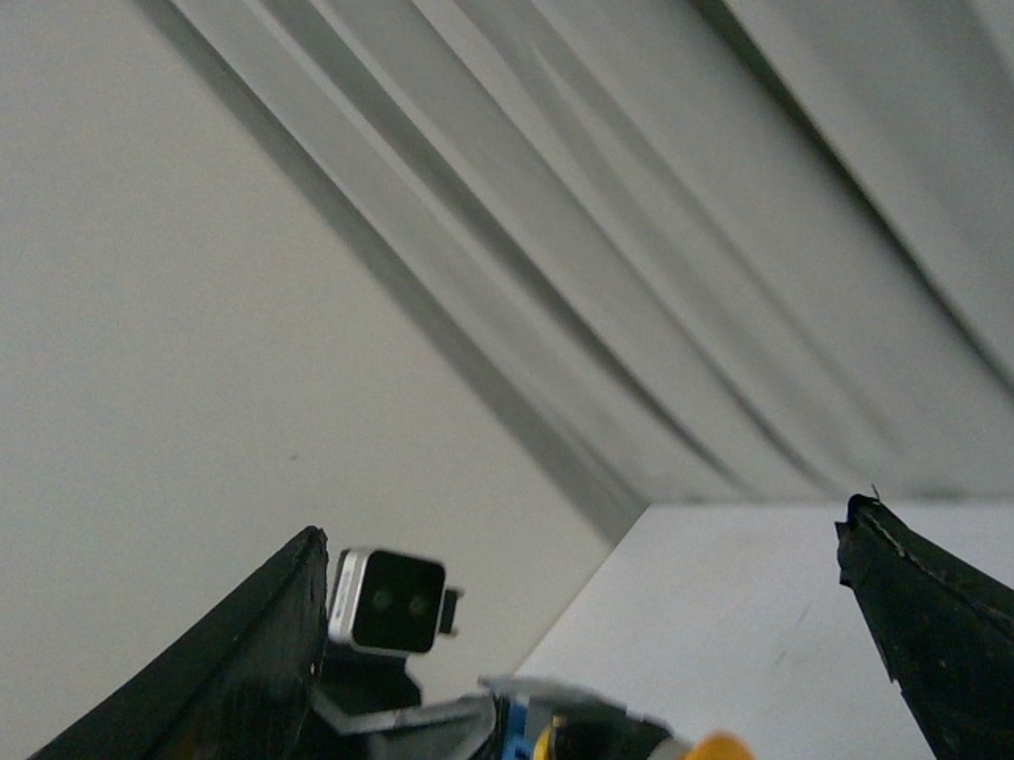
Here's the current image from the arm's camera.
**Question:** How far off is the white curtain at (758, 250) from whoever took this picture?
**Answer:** 18.0 inches.

